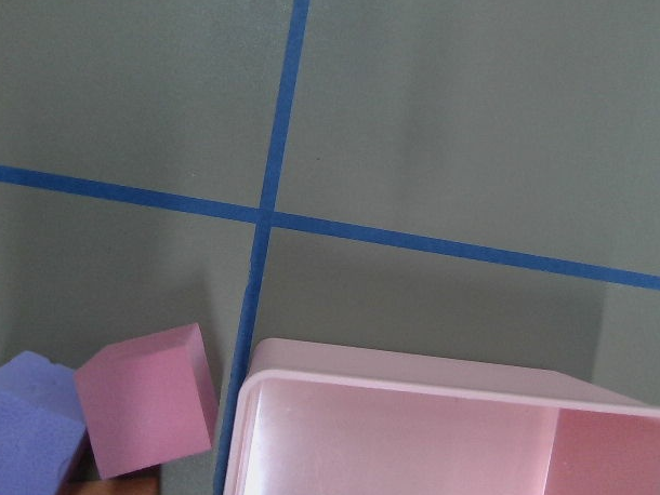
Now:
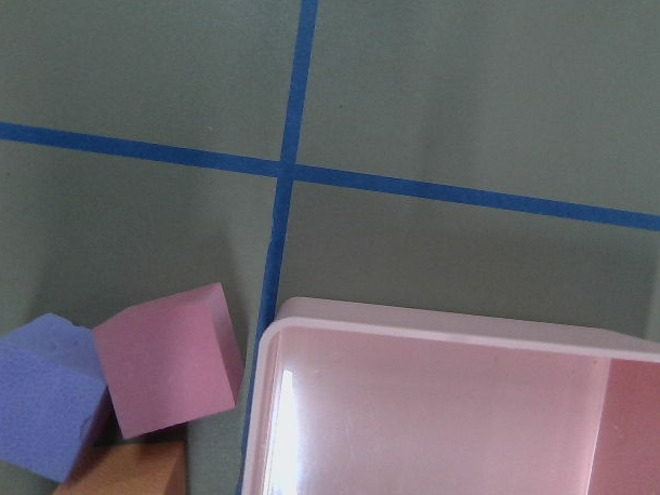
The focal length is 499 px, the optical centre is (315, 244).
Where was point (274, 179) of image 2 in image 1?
[252, 225]
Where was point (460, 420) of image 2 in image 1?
[422, 456]
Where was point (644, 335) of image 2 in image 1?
[591, 378]
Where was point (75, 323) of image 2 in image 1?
[52, 361]
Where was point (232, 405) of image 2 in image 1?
[208, 447]
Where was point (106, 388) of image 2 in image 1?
[85, 430]
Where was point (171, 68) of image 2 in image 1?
[157, 117]
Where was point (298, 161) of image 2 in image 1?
[276, 209]
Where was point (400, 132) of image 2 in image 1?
[373, 184]
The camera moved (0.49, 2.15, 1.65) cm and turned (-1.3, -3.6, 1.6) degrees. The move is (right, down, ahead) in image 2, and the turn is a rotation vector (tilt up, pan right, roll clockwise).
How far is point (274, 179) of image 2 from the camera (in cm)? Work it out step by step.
Same point in image 1: (252, 225)
Lens distortion: small
With the camera's turn undone = (252, 225) rotated by (1.3, 3.6, -1.6) degrees = (283, 215)
Disparity in y = 215 - 179 = 36 px
Pixels from centre = 215 - 244 = -29 px
Depth = (focal length * move down - pixels from centre * move ahead) / disparity = (499 * 2.15 - (-29) * 1.65) / 36 = (1072.85 - (-47.85)) / 36 = 1120.7 / 36 = 31.1 cm
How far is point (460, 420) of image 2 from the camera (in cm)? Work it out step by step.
Same point in image 1: (422, 456)
Lens distortion: small
With the camera's turn undone = (422, 456) rotated by (1.3, 3.6, -1.6) degrees = (460, 442)
Disparity in y = 442 - 420 = 22 px
Pixels from centre = 442 - 244 = 198 px
Depth = (focal length * move down - pixels from centre * move ahead) / disparity = (499 * 2.15 - 198 * 1.65) / 22 = (1072.85 - 326.7) / 22 = 746.15 / 22 = 33.9 cm
